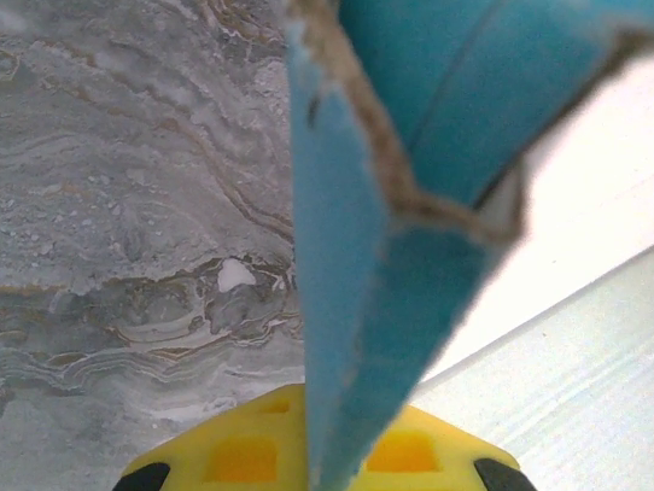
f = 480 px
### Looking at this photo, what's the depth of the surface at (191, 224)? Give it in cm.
From where the picture was taken, the surface at (191, 224) is about 26.0 cm away.

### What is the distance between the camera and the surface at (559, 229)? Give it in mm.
The surface at (559, 229) sits 376 mm from the camera.

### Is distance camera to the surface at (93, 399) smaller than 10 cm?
No

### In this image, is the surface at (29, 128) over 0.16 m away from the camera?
Yes

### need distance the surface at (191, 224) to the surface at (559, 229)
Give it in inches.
A string stretched from the surface at (191, 224) to the surface at (559, 229) would measure 11.1 in.

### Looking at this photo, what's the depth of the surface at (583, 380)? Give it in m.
The range from the camera to the surface at (583, 380) is 0.385 m.

